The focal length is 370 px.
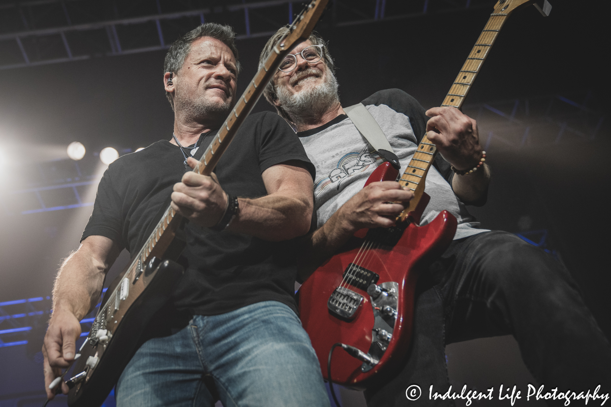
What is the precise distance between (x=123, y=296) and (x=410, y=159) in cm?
156

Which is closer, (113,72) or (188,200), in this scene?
(188,200)

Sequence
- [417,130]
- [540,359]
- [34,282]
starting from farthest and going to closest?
[34,282], [417,130], [540,359]

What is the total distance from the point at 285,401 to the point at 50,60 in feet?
23.5

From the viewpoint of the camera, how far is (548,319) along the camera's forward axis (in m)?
1.21

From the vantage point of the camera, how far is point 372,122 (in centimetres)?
232

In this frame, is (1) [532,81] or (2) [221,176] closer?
(2) [221,176]

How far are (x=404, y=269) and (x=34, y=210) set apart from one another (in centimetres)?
823

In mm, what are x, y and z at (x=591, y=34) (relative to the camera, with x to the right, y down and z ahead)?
(4372, -2584, 5668)

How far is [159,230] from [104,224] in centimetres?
73

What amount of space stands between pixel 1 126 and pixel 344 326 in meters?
7.24

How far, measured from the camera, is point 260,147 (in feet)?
6.43

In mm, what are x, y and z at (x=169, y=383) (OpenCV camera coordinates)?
(-511, 676, 1392)

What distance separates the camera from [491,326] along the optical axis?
5.17 feet

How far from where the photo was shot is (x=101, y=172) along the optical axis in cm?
665

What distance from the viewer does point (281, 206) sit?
1.54 metres

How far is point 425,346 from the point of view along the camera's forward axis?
5.09 feet

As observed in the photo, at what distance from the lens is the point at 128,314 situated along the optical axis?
1414mm

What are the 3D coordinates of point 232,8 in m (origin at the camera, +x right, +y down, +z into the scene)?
(-1.15, -3.09, 5.87)

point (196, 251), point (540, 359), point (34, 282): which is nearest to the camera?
point (540, 359)

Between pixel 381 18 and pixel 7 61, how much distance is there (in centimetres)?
615

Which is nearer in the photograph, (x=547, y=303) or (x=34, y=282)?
(x=547, y=303)

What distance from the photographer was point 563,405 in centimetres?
110
